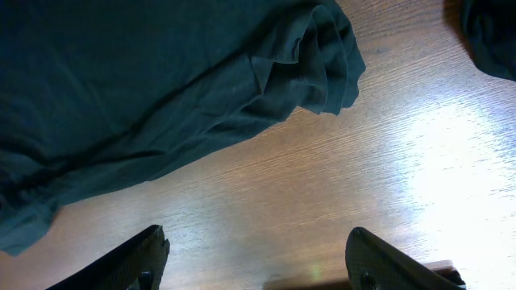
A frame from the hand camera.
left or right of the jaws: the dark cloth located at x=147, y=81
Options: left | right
left
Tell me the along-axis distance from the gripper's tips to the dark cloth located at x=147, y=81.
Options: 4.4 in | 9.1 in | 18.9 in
9.1 in
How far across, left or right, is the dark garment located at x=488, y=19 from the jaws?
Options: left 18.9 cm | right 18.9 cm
right 18.9 cm
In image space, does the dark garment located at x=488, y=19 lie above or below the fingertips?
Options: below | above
above
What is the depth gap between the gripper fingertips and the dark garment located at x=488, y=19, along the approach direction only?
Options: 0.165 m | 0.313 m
0.165 m
